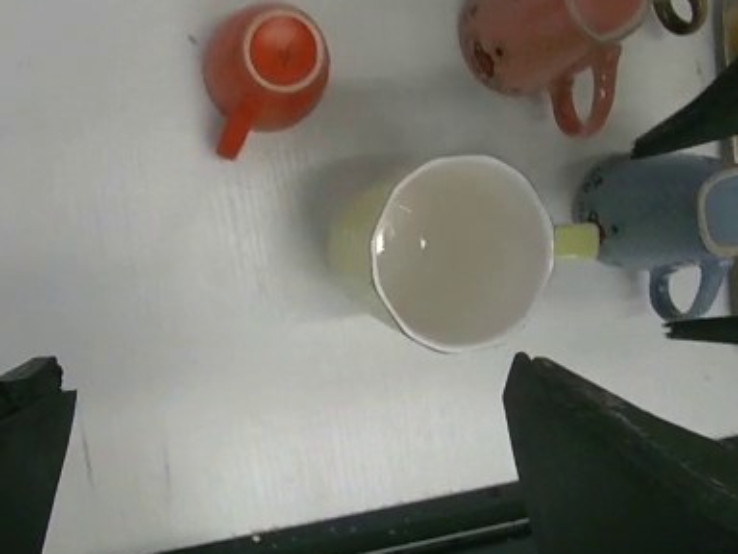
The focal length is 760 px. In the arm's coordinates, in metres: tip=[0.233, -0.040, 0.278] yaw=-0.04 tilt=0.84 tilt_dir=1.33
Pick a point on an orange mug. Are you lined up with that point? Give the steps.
Orange mug: at (268, 60)
Spot straight below the gripper: (188, 284)
Gap right in the image: about 0.033 m
Gap up in the image: about 0.106 m
Image right, in the arm's axes = (cos(yaw), sin(yaw)) = (cos(-0.04), sin(-0.04)) = (0.999, -0.040)
Image up, in the arm's axes = (-sin(yaw), cos(yaw)) = (0.040, 0.999)
Move = gap right * image right + gap up * image up = 0.033 * (0.999, -0.040) + 0.106 * (0.040, 0.999) = (0.037, 0.105) m
Target = tip + move = (0.233, -0.040) + (0.037, 0.105) = (0.270, 0.065) m
Distance to move = sqrt(0.037^2 + 0.105^2) = 0.111 m
Lined up (within 0.02 m)? 0.111 >= 0.02, so no
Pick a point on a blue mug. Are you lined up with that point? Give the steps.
Blue mug: at (673, 212)
Spot straight below the gripper: (188, 284)
Gap right in the image: about 0.235 m
Gap up in the image: about 0.038 m
Image right, in the arm's axes = (cos(yaw), sin(yaw)) = (cos(-0.04), sin(-0.04)) = (0.999, -0.040)
Image up, in the arm's axes = (-sin(yaw), cos(yaw)) = (0.040, 0.999)
Move = gap right * image right + gap up * image up = 0.235 * (0.999, -0.040) + 0.038 * (0.040, 0.999) = (0.236, 0.029) m
Target = tip + move = (0.233, -0.040) + (0.236, 0.029) = (0.469, -0.011) m
Distance to move = sqrt(0.236^2 + 0.029^2) = 0.238 m
Lined up (within 0.02 m)? 0.238 >= 0.02, so no
